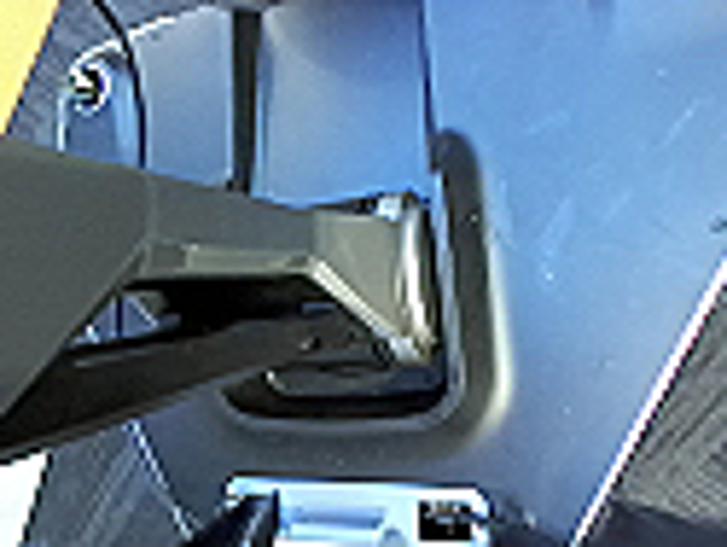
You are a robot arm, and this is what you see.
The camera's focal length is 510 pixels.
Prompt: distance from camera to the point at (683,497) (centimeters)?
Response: I'd estimate 58.8 centimeters.

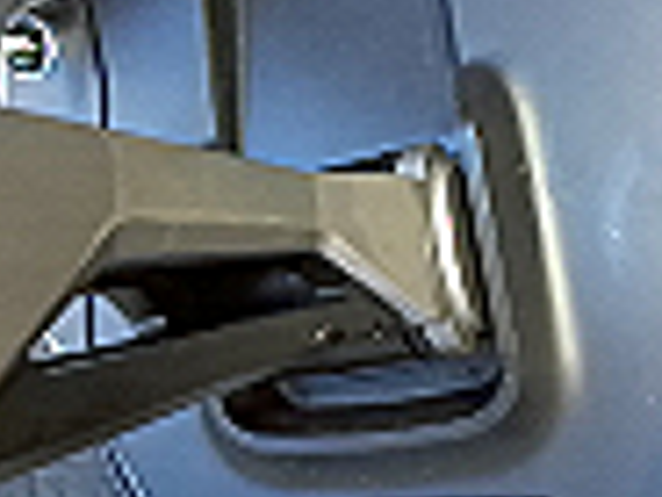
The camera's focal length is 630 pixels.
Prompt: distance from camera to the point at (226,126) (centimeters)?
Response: I'd estimate 51.8 centimeters.

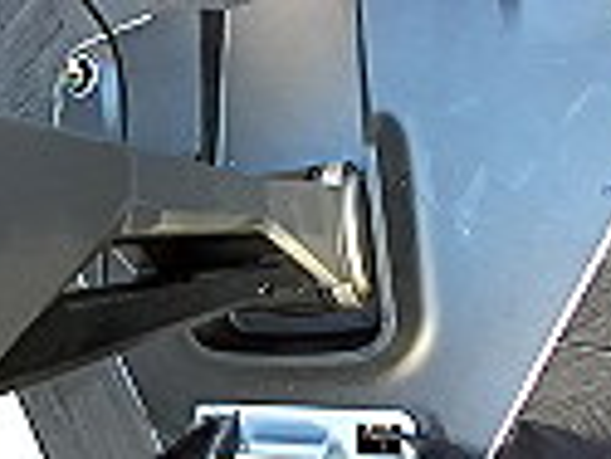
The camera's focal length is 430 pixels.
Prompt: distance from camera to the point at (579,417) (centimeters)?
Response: I'd estimate 59.7 centimeters.

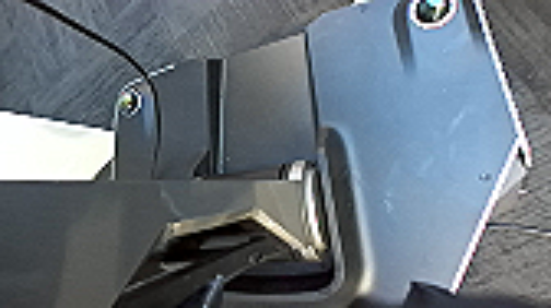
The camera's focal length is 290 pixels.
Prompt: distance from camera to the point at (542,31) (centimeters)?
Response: I'd estimate 59.8 centimeters.

